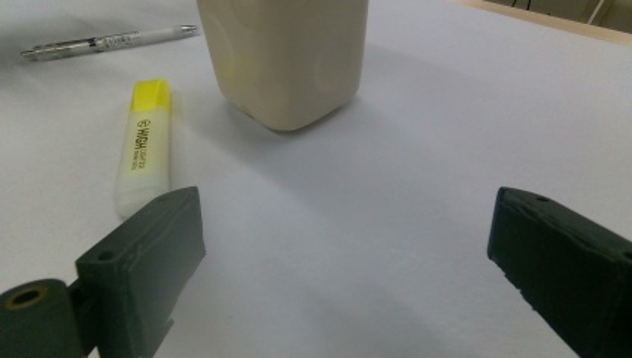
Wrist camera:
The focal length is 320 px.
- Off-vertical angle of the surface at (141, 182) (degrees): 83°
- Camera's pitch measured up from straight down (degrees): 44°
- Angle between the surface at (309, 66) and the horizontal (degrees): 90°
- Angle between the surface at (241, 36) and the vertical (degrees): 0°
